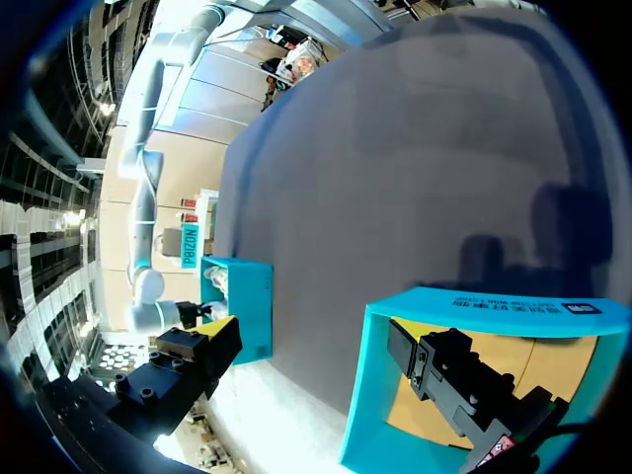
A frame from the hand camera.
Looking through the camera, the point at (398, 251) is about thirty-two centimetres away.
The point at (371, 147) and the point at (484, 277) sit about thirty-one centimetres from each other.
The point at (379, 179) is at a depth of thirty-six centimetres.
From the viewpoint of this photo, the point at (239, 169) is eighty-eight centimetres away.
From where the picture was taken, the point at (427, 124) is about twenty-eight centimetres away.
